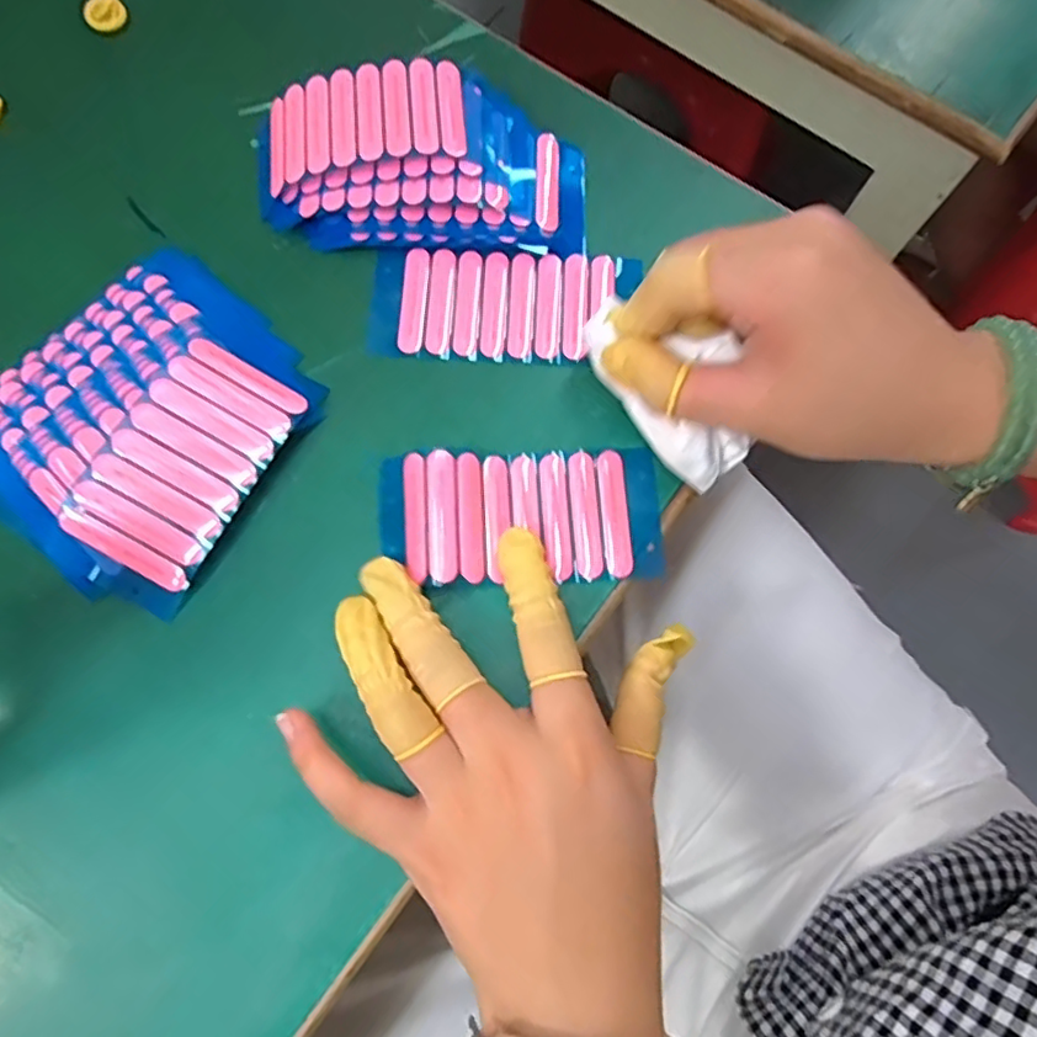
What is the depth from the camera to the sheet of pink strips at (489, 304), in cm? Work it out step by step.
Edge pixels: (374, 276), (635, 289)
Actual span across the line of sight ≈ 11.5 cm
Span in pixels = √((635 − 374)² + (289 − 276)²) = 261 px
Focal length ≈ 690 px
Depth = focal length × actual span ÷ span in pixels = 690 × 11.5 ÷ 261 = 30.4 cm
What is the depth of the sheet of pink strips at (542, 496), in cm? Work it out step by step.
Edge pixels: (379, 517), (660, 517)
Actual span across the line of sight ≈ 11.3 cm
Span in pixels = 660 − 379 = 281 px
Depth = focal length × actual span ÷ span in pixels = 690 × 11.3 ÷ 281 = 27.7 cm
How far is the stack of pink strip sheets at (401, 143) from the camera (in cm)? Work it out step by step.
Edge pixels: (261, 151), (583, 157)
Actual span across the line of sight ≈ 14.4 cm
Span in pixels = √((583 − 261)² + (157 − 151)²) = 322 px
Depth = focal length × actual span ÷ span in pixels = 690 × 14.4 ÷ 322 = 30.9 cm
